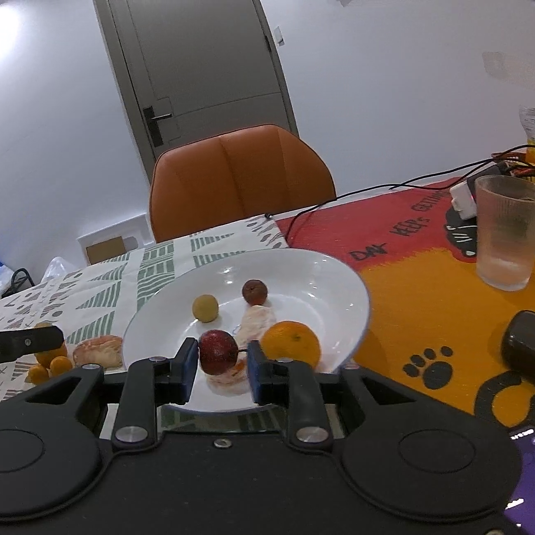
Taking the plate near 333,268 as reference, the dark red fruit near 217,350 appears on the left side in the photo.
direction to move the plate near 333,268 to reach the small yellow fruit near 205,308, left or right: left
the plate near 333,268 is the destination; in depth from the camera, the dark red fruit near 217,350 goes farther
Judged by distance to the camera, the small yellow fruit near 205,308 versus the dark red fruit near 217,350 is farther.
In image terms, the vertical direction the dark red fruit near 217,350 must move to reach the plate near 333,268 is up.
